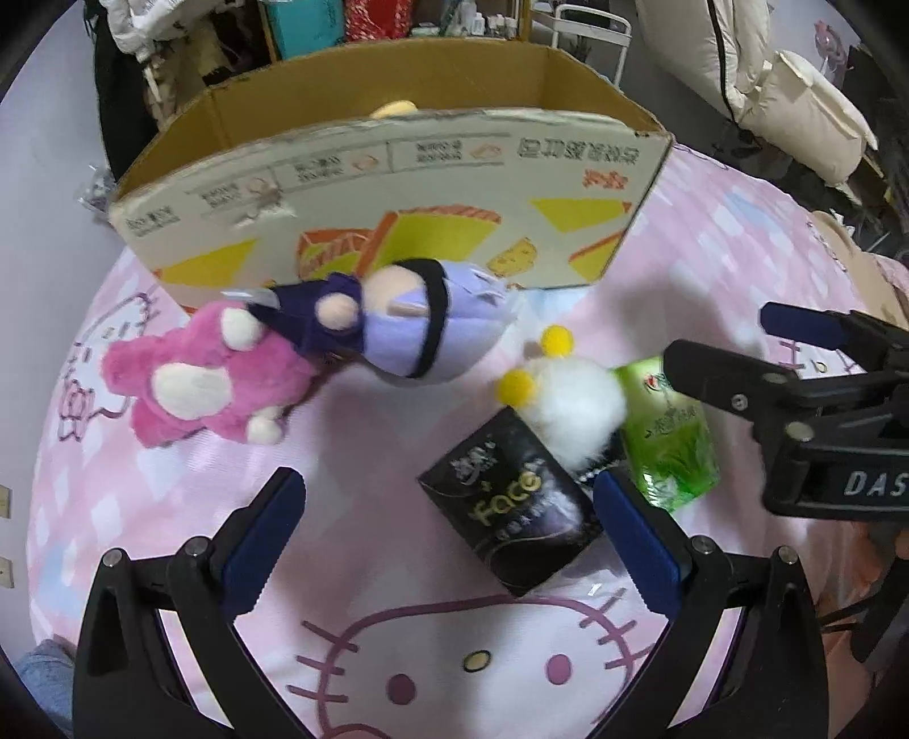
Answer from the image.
[request] the purple doll near column 421, row 319, width
In inches, please. Answer in a sentence.
[reply] From the image, the width of the purple doll near column 421, row 319 is estimated at 1.5 inches.
[request] What's the as-the-crow-flies distance from the pink Hello Kitty bedsheet near column 380, row 630 to the cardboard box near column 512, row 173, in inches? Answer in a sentence.
[reply] A straight line from the pink Hello Kitty bedsheet near column 380, row 630 to the cardboard box near column 512, row 173 would be 7.7 inches long.
